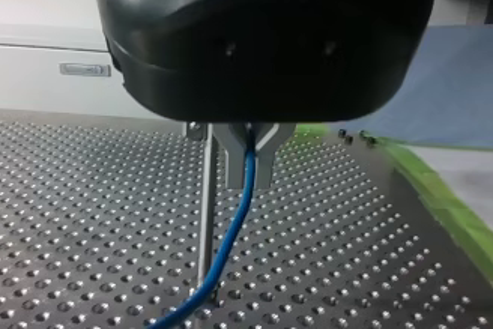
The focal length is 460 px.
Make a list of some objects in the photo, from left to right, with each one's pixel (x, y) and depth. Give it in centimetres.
1. metal post: [211, 147], 24.9 cm
2. green tape: [304, 128], 66.4 cm

